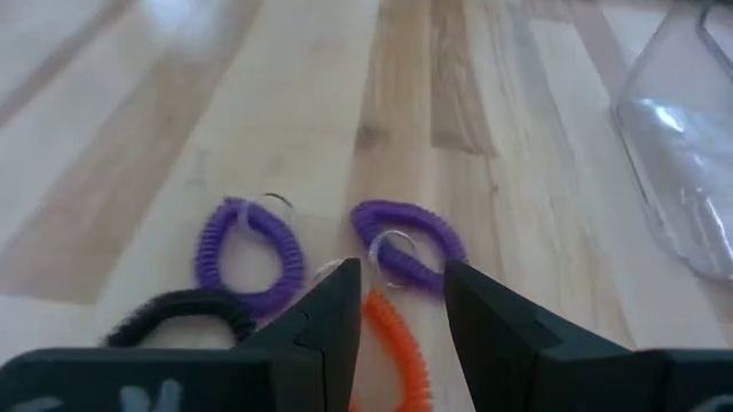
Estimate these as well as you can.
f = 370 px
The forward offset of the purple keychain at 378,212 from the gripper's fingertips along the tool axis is 7cm.
